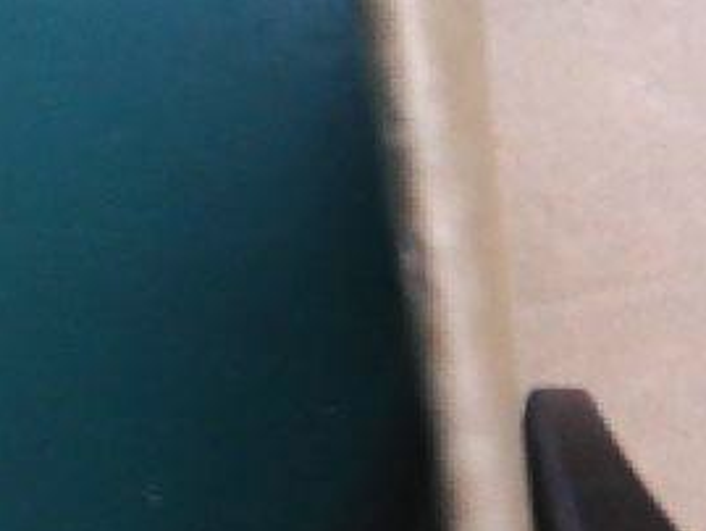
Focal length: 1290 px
Prompt: Estimate depth: pixel 366,411. (in inches) Tell me briefly.
Response: The depth is 8.3 inches.

Prompt: i need the depth for pixel 539,77
(in inches) Tell me briefly.
Response: Pixel 539,77 sits about 7.2 inches away.

Prompt: Which one's nearer, pixel 360,529 or pixel 9,143? Tell me briefly.
Response: Pixel 360,529 is closest.

